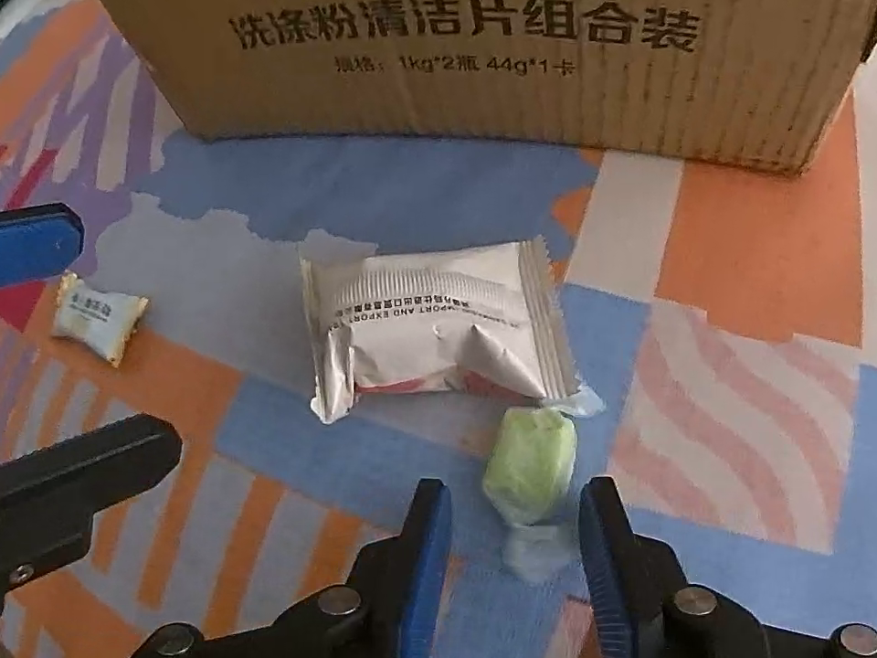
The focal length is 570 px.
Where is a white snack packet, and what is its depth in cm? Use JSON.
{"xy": [441, 328], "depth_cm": 12.3}
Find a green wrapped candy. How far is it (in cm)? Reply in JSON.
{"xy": [530, 460], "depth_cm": 12.2}
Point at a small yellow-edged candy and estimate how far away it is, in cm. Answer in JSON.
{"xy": [98, 317], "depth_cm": 15.6}
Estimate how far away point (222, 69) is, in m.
0.15
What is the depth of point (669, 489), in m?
0.13
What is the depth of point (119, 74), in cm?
23.8
